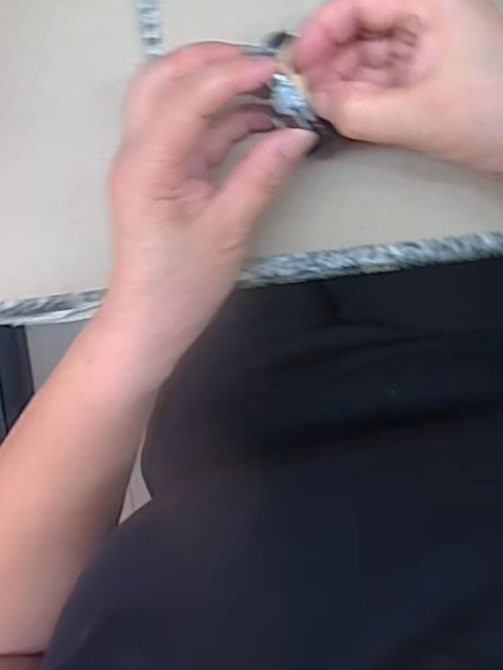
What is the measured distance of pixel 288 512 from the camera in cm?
25.0

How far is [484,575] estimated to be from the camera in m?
0.20

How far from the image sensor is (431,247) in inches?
11.98

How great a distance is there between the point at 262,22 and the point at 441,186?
0.388 feet

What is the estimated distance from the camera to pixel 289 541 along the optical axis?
23.6 centimetres

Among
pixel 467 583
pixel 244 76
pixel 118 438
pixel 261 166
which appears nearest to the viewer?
pixel 467 583

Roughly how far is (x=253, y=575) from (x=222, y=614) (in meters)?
0.02

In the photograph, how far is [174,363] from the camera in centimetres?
29.0

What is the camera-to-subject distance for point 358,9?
23.8cm

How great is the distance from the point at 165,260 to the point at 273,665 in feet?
0.47

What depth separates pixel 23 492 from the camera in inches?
12.09

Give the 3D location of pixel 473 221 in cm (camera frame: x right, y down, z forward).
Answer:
(10.7, -5.6, 29.6)

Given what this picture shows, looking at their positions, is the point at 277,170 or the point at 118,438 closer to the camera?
the point at 277,170

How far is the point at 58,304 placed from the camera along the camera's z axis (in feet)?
1.11

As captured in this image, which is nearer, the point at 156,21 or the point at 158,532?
the point at 158,532

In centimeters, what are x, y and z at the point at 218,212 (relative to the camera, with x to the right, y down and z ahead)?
(-1.3, -5.1, 25.6)

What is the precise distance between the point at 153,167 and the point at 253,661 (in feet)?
0.55

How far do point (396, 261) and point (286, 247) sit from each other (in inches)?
2.14

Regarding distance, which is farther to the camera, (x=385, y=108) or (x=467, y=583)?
(x=385, y=108)

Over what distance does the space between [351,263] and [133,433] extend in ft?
0.42

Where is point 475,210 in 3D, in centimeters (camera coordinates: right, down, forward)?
(10.8, -6.0, 29.4)

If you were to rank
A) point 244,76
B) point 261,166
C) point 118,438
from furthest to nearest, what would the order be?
1. point 118,438
2. point 261,166
3. point 244,76

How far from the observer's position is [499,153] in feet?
0.77
